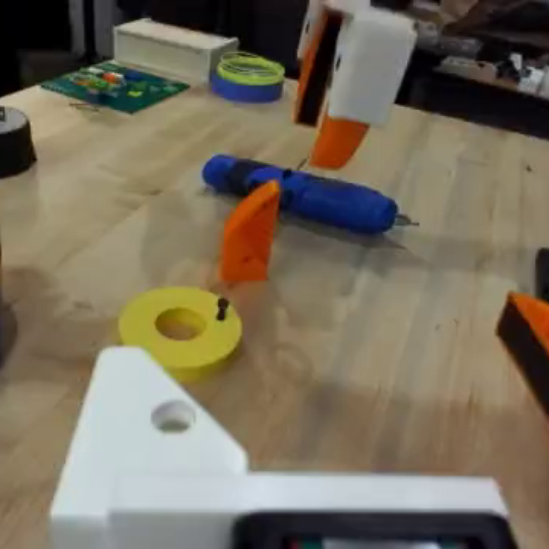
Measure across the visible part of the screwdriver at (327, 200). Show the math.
Actual size ≈ 23.3 cm
Edge pixels: (205, 166), (415, 225)
Size in pixels = sqrt((415 - 205)^2 + (225 - 166)^2) = 218 px
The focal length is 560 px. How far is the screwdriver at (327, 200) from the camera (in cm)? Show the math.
Depth = focal length * actual size / size in pixels = 560 * 23.3 / 218 = 59.9 cm
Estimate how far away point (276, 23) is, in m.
1.551
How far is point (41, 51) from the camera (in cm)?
250.9
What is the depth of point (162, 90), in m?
0.844
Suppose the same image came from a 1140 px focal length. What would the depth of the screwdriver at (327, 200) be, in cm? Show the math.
Depth = focal length * actual size / size in pixels = 1140 * 23.3 / 218 = 121.8 cm
